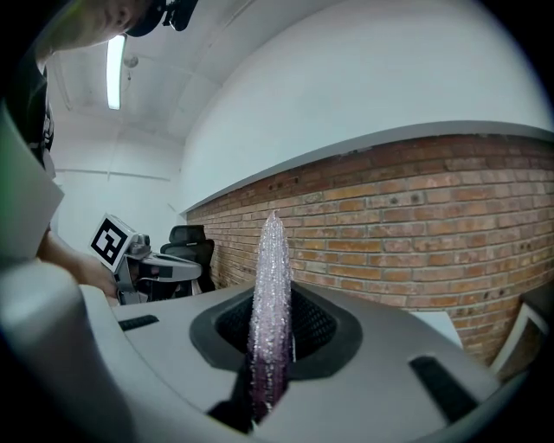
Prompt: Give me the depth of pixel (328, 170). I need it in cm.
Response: 58.5 cm.

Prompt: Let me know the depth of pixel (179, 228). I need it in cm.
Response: 96.5 cm.

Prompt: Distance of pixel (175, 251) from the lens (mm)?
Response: 927 mm.

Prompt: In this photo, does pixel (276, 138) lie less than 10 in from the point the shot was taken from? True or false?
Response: False.

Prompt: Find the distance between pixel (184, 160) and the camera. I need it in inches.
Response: 84.4 in.

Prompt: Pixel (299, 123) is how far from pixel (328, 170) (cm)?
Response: 26.0 cm.

